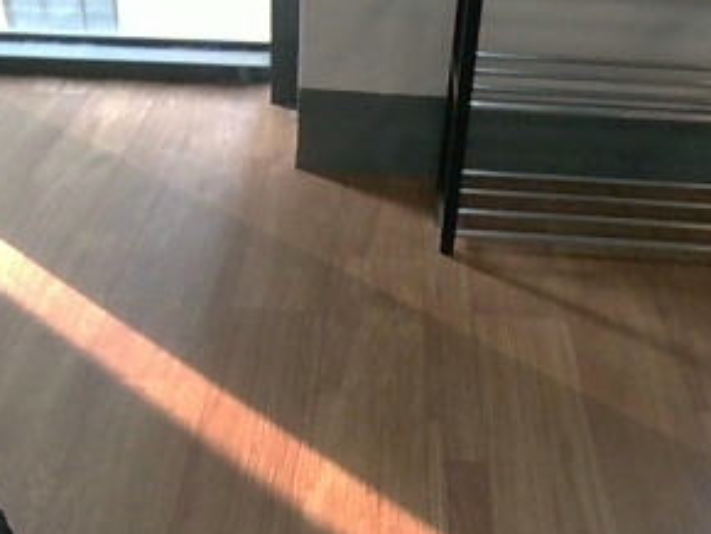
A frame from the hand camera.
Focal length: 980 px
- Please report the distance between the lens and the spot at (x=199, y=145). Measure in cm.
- ~139.7 cm
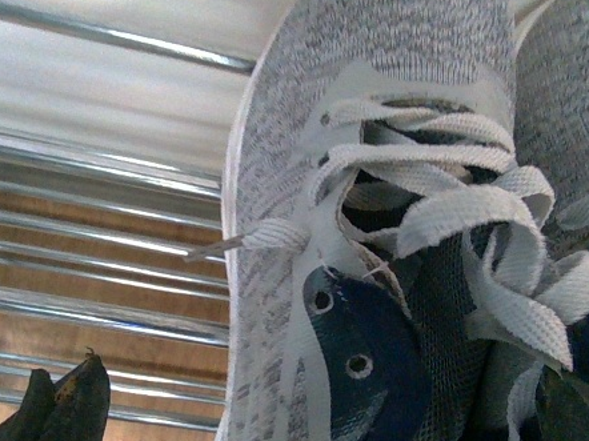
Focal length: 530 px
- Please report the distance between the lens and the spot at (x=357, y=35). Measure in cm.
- ~15.6 cm
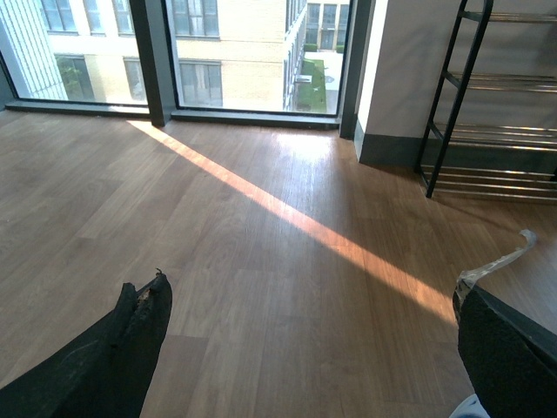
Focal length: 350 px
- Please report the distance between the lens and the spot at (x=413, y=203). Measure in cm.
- ~105.2 cm
